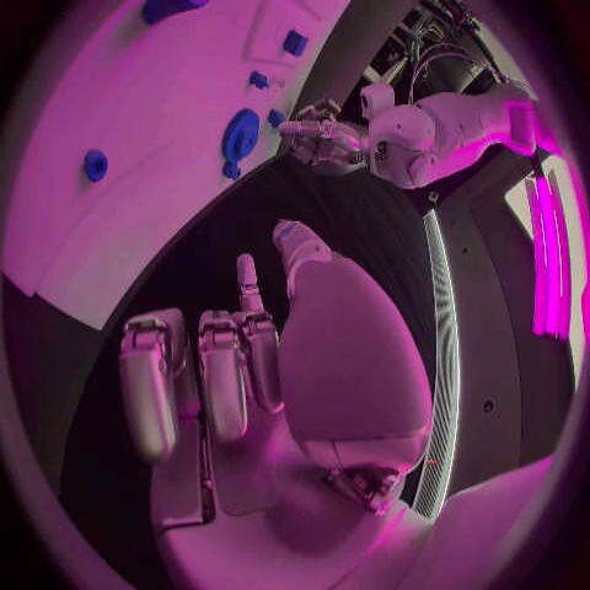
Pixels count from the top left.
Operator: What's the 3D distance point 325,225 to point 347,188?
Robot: approx 477 millimeters
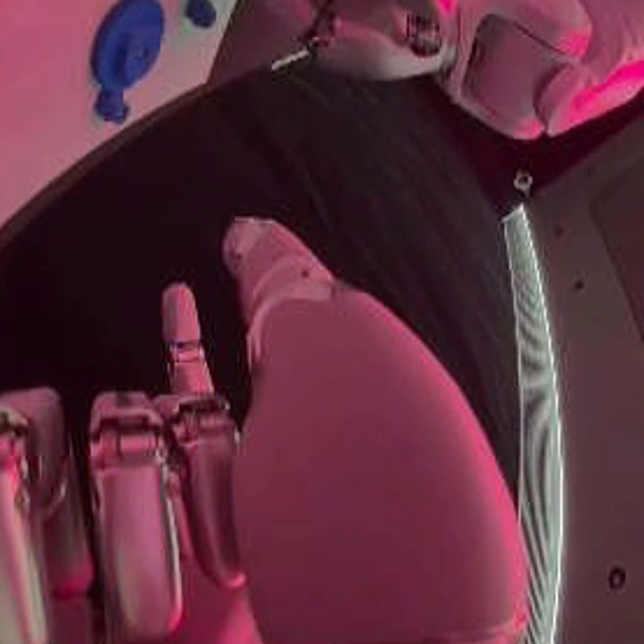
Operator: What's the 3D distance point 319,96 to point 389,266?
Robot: approx 694 millimeters
